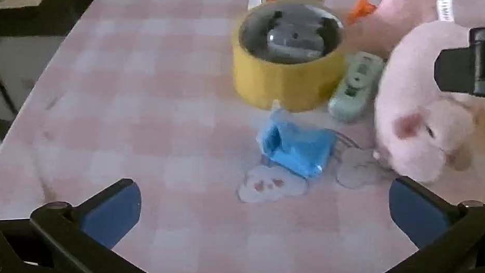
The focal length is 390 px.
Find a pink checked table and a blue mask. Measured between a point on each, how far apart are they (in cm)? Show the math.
Pink checked table: at (140, 51), depth ≈ 32.5 cm
Blue mask: at (298, 147), depth ≈ 22.9 cm
Gap in the image plane ≈ 14.5 cm
Depth gap = 32.5 − 22.9 = 9.6 cm
Straight-line distance = √(gap in the image plane² + depth gap²) = √(14.5² + 9.6²) = 17.4 cm
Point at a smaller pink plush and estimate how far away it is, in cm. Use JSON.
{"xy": [397, 12], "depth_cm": 30.3}
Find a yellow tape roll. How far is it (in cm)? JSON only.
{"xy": [287, 57], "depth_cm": 26.7}
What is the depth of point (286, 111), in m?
0.277
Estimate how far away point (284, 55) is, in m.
0.267
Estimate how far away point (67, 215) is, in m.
0.089
